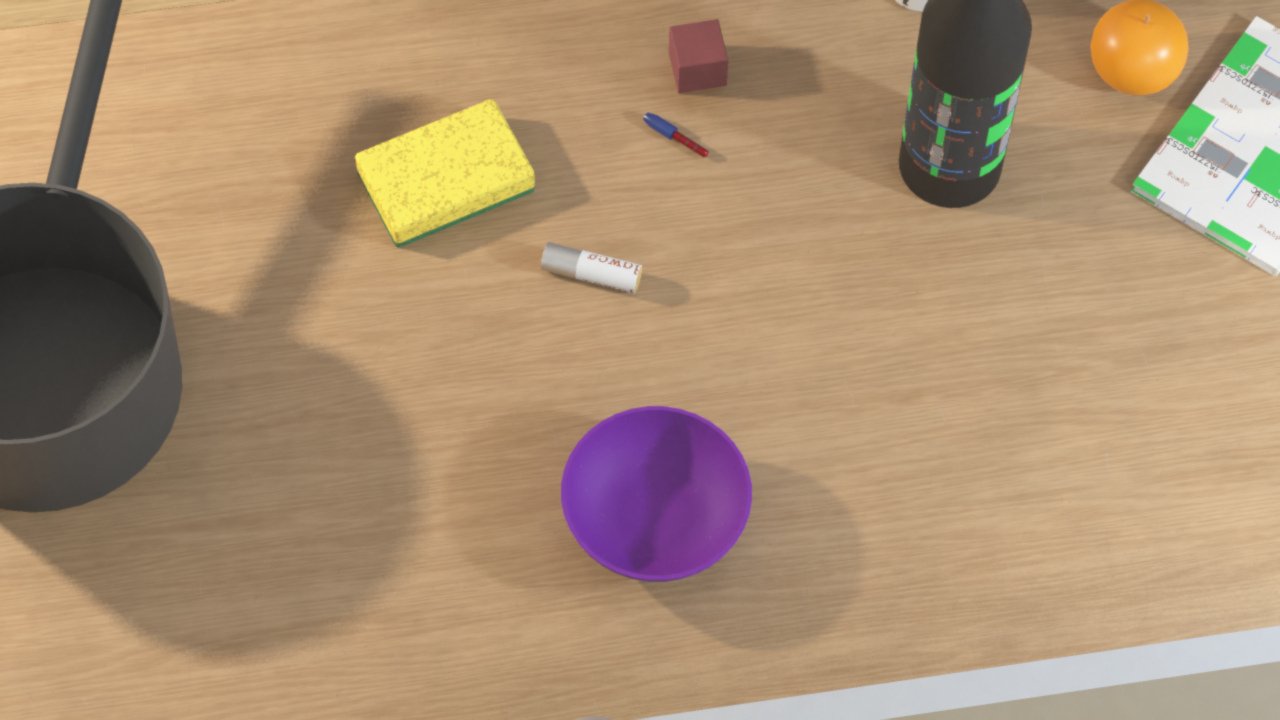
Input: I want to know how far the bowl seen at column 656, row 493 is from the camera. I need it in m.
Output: 2.29 m
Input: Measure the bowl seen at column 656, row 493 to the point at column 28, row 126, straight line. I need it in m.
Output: 0.55 m
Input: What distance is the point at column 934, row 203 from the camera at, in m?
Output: 2.40 m
